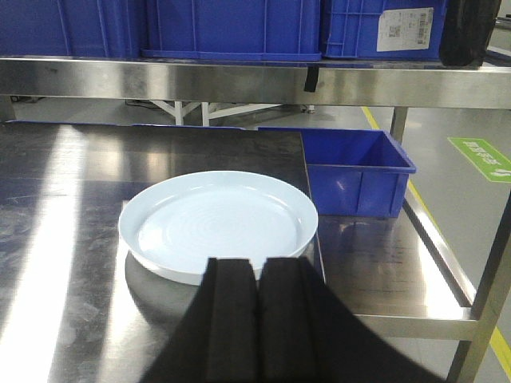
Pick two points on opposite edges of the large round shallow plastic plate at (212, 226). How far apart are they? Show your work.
Actual span ≈ 17.5 cm
Endpoints: (121, 237), (317, 214)
Span in pixels = √((317 − 121)² + (237 − 214)²) = 197 px
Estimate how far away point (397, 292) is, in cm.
88.8
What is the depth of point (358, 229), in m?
1.112
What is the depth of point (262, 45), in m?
0.764
